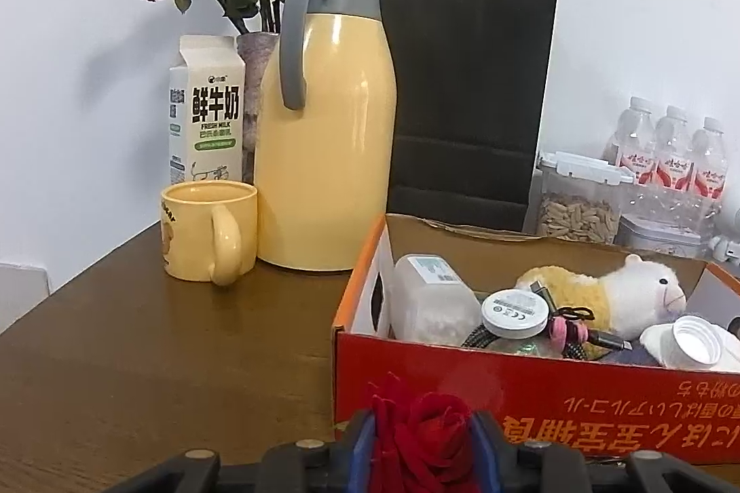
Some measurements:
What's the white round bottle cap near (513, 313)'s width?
0.039 m
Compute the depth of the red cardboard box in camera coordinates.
0.250 m
